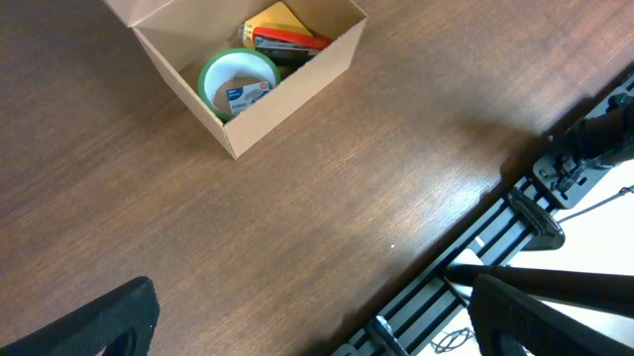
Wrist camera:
One statement says the box at pixel (185, 29) is right of the image centre; another says it is left. Which should be accepted, the second or the first?
the second
If an object at the centre and the box at pixel (185, 29) were listed from left to right, would the box at pixel (185, 29) be listed before or after the centre object?
before
From the camera's view, to which side is the gripper displaced from the green tape roll at pixel (241, 62), right or left?
right
